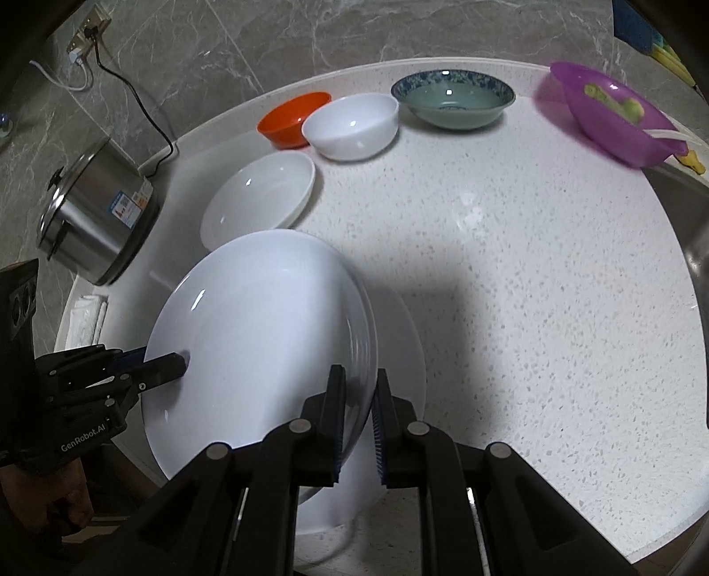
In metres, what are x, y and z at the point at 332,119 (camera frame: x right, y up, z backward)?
(-0.027, 0.222, -0.263)

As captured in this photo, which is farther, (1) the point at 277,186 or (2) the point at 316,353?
(1) the point at 277,186

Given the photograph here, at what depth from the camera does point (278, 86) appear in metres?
0.316

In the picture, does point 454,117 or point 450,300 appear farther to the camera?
point 454,117

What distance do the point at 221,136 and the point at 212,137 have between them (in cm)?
2.3

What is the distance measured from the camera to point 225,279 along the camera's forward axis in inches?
7.39

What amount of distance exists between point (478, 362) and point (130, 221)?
51.2 centimetres

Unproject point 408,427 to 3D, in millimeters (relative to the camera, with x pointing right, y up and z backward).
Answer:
(17, -38, -78)

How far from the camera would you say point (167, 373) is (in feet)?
0.534

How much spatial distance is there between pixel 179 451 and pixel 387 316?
17.7cm

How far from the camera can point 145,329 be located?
26.2 centimetres

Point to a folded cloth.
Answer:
[87,318]

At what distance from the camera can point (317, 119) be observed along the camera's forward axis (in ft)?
0.838

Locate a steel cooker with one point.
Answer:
(97, 212)

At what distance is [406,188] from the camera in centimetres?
23.0

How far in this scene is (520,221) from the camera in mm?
185

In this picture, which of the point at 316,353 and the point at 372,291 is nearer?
the point at 316,353

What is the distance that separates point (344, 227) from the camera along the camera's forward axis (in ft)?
0.752

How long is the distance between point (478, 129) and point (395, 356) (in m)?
0.277
